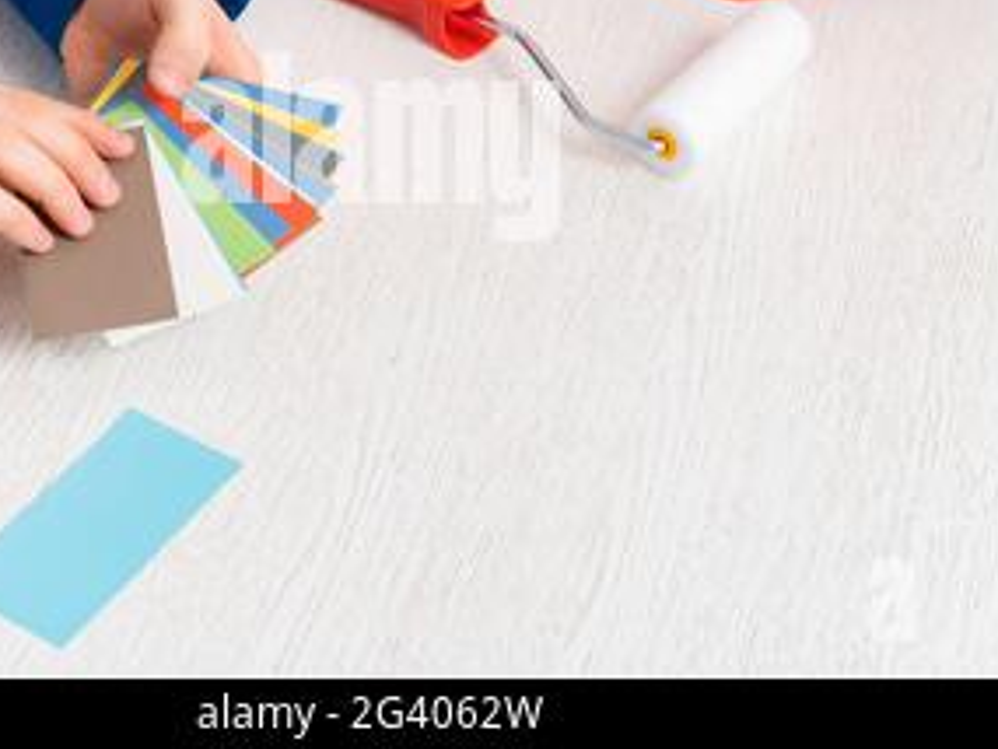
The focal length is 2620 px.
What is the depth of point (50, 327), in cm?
108.1
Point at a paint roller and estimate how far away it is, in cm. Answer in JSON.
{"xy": [477, 29], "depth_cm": 123.5}
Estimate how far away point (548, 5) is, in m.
1.25
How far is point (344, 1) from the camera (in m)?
1.26
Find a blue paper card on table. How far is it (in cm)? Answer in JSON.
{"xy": [96, 526], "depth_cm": 102.7}
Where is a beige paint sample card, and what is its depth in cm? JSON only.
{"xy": [106, 264], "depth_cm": 110.0}
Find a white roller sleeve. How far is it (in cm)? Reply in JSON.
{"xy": [726, 85], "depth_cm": 117.3}
